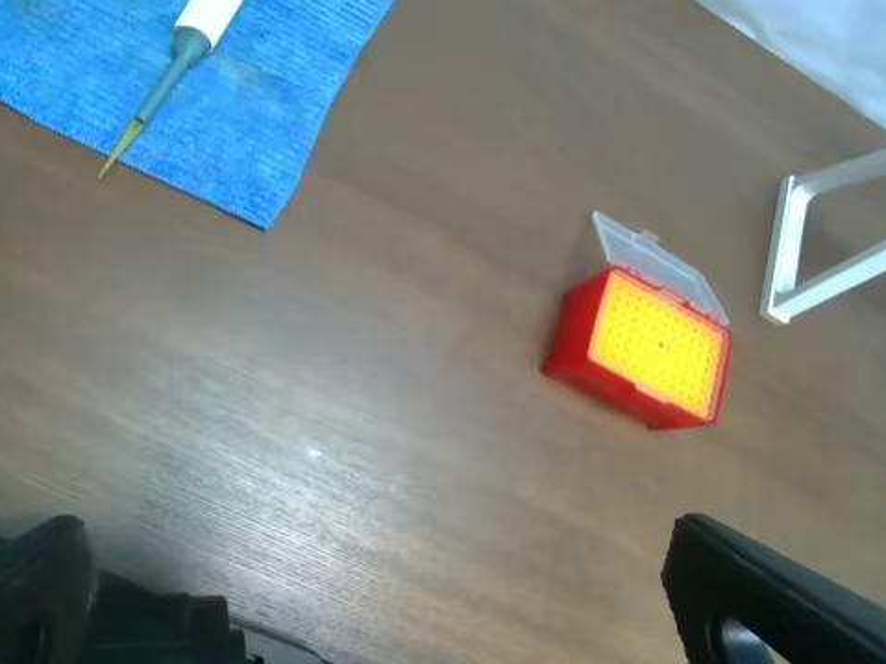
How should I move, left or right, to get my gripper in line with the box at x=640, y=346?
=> right
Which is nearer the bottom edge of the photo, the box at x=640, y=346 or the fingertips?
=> the fingertips
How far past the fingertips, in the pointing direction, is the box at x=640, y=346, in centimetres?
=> 34
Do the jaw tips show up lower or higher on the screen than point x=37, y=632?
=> higher
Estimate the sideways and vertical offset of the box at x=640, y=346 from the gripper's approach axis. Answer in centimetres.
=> 19 to the right / 14 down
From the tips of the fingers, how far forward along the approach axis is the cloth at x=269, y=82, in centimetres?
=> 43
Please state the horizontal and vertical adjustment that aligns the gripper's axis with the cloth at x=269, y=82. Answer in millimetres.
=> 104 to the left / 40 up
